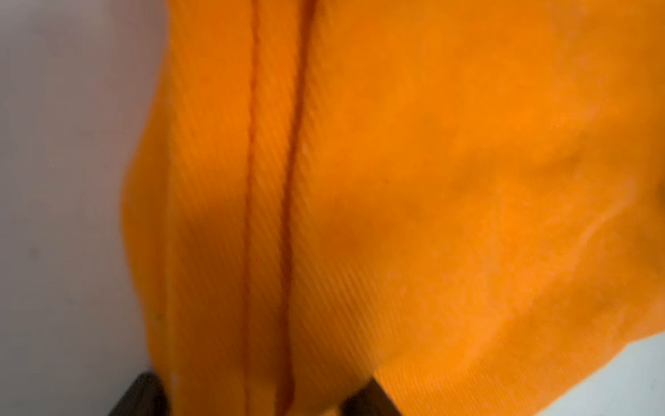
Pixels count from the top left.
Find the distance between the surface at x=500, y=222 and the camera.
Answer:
0.118 metres.
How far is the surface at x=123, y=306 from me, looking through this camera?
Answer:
0.082 metres.
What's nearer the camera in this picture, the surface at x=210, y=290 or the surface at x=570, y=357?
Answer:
The surface at x=210, y=290.
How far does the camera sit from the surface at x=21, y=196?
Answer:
0.065 metres.
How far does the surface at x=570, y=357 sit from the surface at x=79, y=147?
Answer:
0.173 metres.
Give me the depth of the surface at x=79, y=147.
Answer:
0.069 metres.
